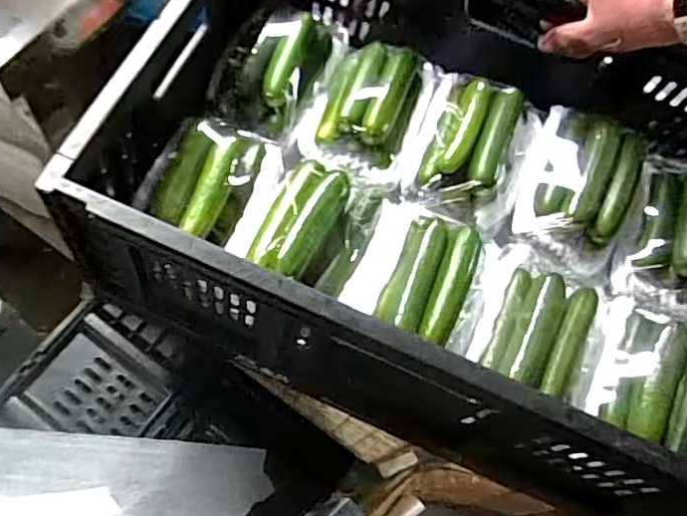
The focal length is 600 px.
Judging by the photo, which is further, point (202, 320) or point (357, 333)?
point (202, 320)

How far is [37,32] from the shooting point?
0.47 metres

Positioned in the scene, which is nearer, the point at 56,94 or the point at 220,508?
the point at 56,94

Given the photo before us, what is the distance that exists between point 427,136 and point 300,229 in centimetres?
18.8

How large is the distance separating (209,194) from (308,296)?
171 mm

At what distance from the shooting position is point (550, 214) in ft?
1.98

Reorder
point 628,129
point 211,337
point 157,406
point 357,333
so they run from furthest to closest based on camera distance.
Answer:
1. point 157,406
2. point 628,129
3. point 211,337
4. point 357,333

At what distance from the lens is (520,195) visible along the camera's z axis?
62.3 centimetres

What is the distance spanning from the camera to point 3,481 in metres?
0.64

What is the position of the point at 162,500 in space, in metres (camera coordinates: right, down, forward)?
(-0.211, 0.282, 0.670)

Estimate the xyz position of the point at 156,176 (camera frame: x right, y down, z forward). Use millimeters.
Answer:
(-181, -78, 569)

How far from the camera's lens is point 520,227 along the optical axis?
2.013ft

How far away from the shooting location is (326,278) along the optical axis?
0.54m

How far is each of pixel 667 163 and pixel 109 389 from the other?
0.68 m

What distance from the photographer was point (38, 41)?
47.2cm

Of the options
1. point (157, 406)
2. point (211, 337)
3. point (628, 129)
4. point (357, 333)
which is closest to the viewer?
point (357, 333)

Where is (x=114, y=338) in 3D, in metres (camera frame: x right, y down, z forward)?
(-0.296, 0.103, 0.745)

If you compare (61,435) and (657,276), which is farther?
(61,435)

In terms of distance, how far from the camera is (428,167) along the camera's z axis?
616mm

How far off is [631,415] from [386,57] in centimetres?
40.7

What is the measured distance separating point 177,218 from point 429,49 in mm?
343

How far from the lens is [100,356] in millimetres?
735

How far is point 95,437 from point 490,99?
1.912ft
